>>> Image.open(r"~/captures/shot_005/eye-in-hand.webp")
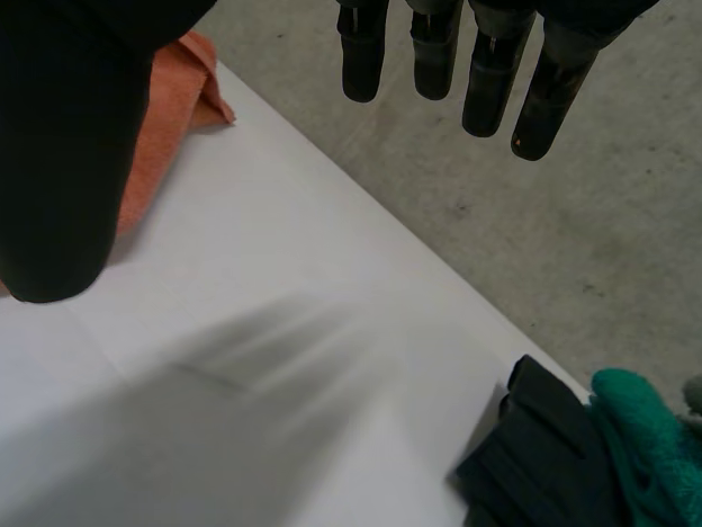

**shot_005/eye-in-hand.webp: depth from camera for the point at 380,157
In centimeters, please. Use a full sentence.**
Measured from the camera, the point at 380,157 is 69.6 centimetres away.

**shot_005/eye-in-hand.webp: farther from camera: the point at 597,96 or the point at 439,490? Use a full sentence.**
Of the point at 597,96 and the point at 439,490, the one with the larger depth is the point at 597,96.

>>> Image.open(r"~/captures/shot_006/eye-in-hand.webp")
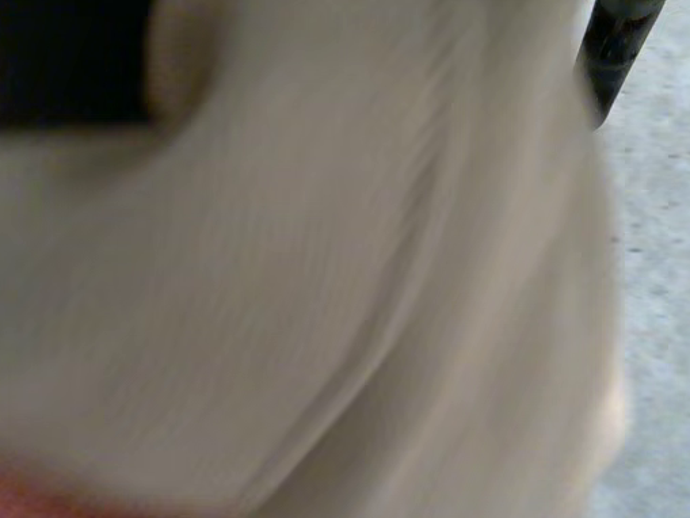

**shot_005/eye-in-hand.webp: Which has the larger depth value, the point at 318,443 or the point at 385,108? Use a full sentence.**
As for the point at 318,443 and the point at 385,108, the farther away is the point at 385,108.

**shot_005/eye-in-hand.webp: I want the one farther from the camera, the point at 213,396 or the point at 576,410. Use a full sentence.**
Measured from the camera, the farther of the point at 213,396 and the point at 576,410 is the point at 576,410.

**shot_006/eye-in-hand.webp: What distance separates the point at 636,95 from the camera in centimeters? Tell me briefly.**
The point at 636,95 is at a depth of 52.9 centimetres.

